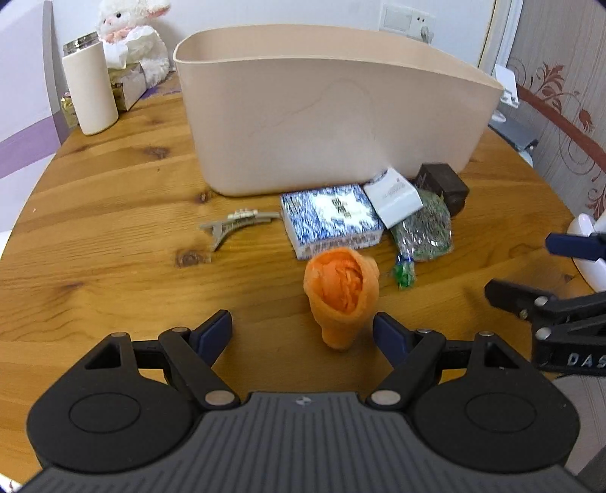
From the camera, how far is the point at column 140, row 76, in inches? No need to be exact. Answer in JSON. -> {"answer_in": 14}
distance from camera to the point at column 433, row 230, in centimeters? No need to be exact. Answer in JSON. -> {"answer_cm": 19}
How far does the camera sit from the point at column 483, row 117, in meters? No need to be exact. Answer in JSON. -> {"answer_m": 0.20}
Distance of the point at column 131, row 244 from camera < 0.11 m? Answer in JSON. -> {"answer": false}
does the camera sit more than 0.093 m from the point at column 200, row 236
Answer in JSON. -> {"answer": true}
